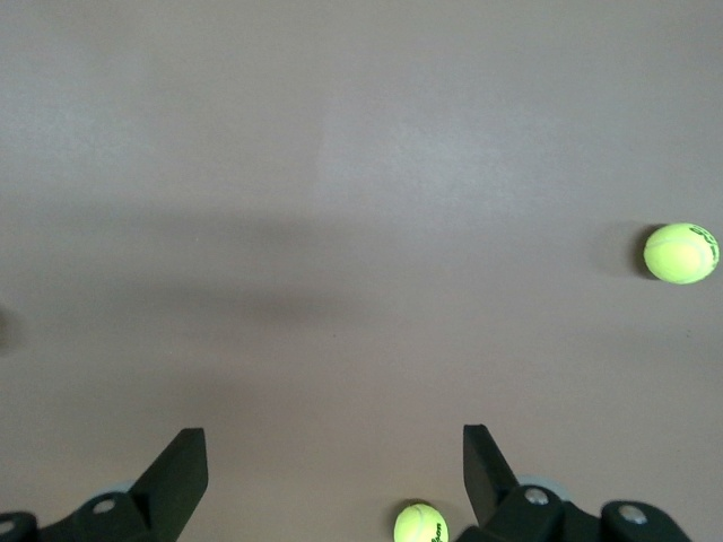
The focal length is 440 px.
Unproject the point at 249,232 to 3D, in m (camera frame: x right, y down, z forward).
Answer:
(-0.134, -0.047, 0.507)

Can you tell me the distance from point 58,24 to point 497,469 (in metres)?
0.595

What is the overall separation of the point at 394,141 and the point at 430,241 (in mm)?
120

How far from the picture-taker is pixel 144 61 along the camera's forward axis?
47.1 cm

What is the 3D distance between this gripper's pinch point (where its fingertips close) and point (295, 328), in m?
0.373

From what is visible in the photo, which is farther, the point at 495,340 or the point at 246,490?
the point at 246,490

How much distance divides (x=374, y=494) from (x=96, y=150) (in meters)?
0.539

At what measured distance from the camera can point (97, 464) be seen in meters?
0.564

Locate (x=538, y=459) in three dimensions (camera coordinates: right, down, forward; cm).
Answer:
(22.6, 24.2, 56.3)

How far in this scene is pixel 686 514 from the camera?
0.577m

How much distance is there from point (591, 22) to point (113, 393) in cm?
70.4

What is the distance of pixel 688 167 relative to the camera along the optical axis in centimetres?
49.2

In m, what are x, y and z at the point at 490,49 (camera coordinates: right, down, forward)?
(0.137, -0.242, 0.469)

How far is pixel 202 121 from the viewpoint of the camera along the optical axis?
0.483 meters

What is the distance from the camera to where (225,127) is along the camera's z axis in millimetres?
485

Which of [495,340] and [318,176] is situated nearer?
[318,176]

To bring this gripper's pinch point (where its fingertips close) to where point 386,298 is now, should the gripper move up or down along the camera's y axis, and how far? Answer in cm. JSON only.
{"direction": "up", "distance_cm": 2.9}

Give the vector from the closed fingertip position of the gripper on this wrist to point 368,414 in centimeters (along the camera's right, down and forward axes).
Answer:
(1.6, 12.0, 38.7)

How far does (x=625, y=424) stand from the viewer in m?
0.553

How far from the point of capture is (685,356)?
535 mm

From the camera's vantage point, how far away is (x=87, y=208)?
1.643ft

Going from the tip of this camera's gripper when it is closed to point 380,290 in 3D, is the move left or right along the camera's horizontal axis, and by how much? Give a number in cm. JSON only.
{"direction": "right", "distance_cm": 3.0}

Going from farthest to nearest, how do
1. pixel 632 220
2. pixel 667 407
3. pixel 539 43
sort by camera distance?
1. pixel 667 407
2. pixel 632 220
3. pixel 539 43

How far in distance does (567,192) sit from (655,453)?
0.362 metres

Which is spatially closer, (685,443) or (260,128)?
(260,128)

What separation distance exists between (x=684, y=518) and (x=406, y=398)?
0.413m

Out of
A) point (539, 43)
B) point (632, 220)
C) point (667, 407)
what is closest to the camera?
point (539, 43)
